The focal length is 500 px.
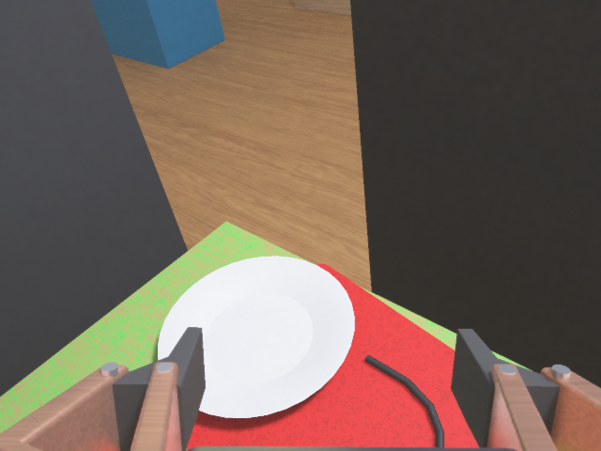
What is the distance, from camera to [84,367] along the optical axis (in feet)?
1.629

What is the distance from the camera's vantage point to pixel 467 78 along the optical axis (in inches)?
25.77

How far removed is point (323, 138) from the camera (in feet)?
6.664

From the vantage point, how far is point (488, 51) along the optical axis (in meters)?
0.615

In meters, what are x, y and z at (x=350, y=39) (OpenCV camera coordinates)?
(0.279, -1.030, 2.798)

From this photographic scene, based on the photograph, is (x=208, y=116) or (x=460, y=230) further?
(x=208, y=116)

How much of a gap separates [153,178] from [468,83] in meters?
0.451

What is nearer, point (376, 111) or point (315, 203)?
point (376, 111)

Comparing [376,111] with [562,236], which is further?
[376,111]

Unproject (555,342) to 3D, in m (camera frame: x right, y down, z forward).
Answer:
(0.415, 0.190, 0.820)

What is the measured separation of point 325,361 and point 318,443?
69mm

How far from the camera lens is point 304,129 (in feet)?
6.925

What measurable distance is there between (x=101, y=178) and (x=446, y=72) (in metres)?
0.476

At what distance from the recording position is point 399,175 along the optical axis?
833 mm

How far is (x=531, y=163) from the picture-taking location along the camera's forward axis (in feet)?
2.182

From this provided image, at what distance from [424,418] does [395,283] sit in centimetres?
61.2

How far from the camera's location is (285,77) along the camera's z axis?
8.325 ft
